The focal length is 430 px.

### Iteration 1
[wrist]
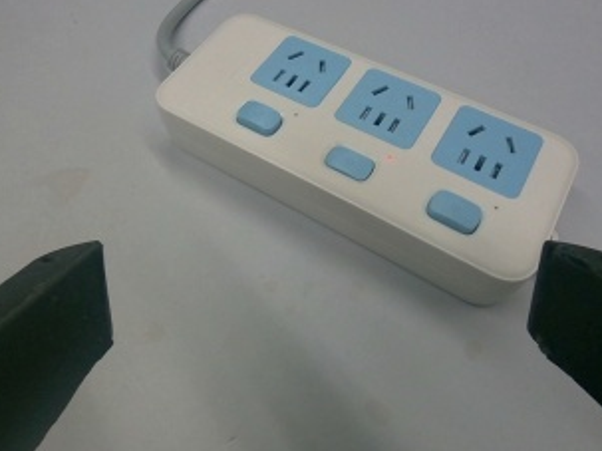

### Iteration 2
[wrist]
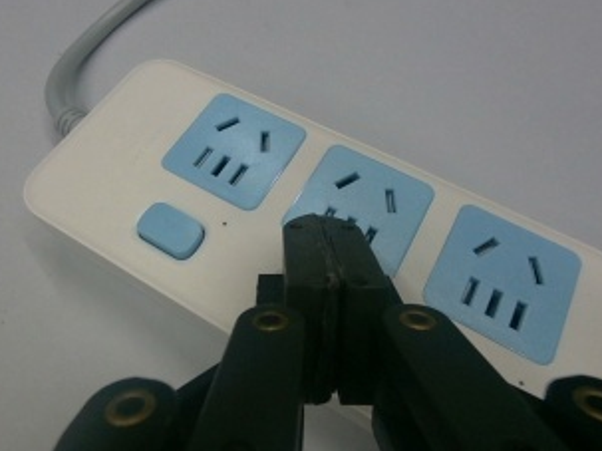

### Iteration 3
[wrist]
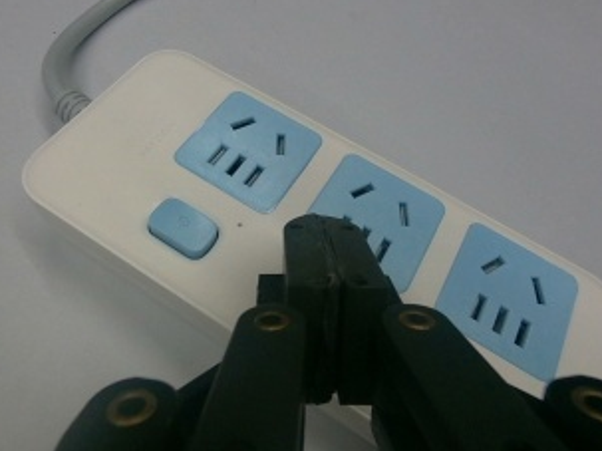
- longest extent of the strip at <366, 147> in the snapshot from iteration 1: 16.5 cm.
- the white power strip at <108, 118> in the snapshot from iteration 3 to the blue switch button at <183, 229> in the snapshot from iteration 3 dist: 4.6 cm.
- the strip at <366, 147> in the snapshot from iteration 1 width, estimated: 7.2 cm.
